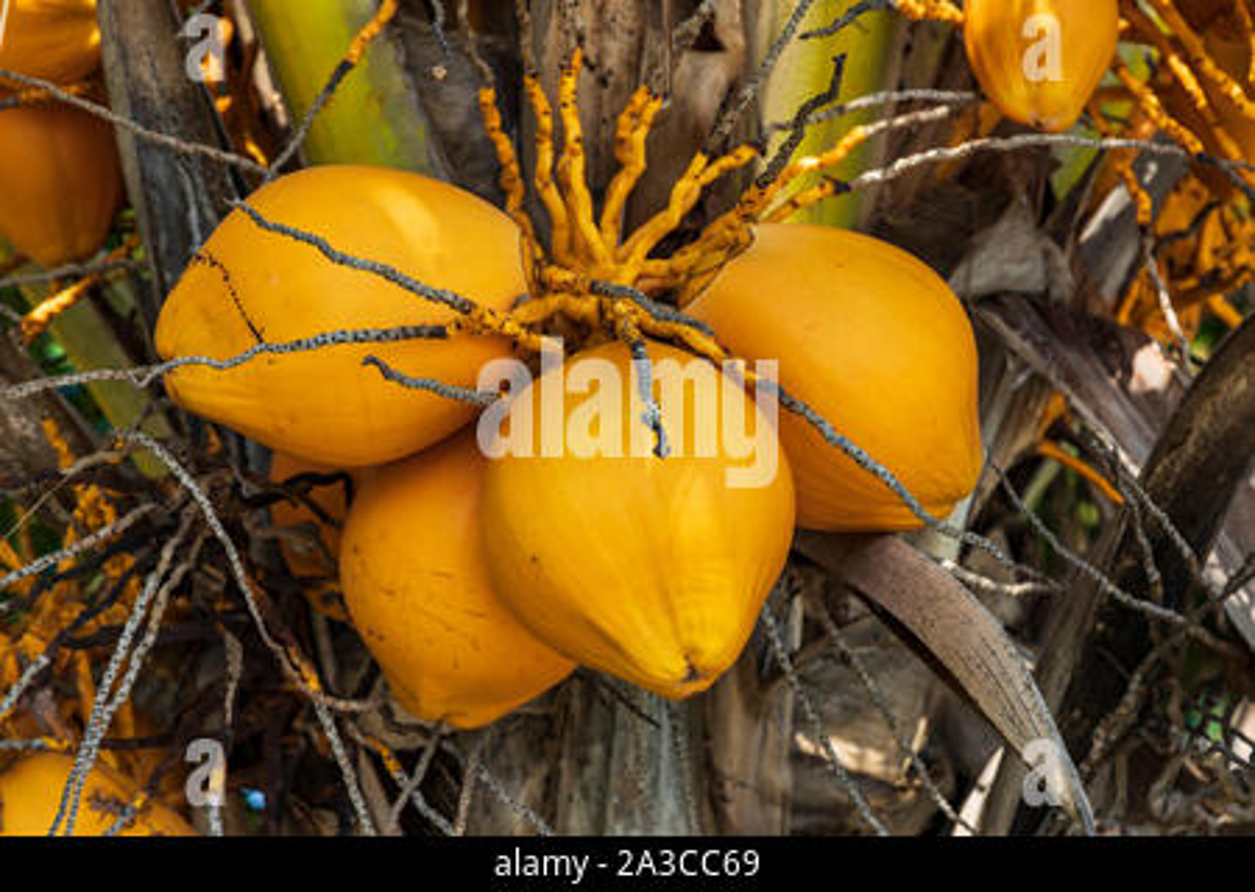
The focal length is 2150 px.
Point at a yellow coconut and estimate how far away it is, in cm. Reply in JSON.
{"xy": [336, 299], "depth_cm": 122.0}
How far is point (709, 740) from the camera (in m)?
1.60
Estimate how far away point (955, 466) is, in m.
1.29
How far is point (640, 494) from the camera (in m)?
1.17
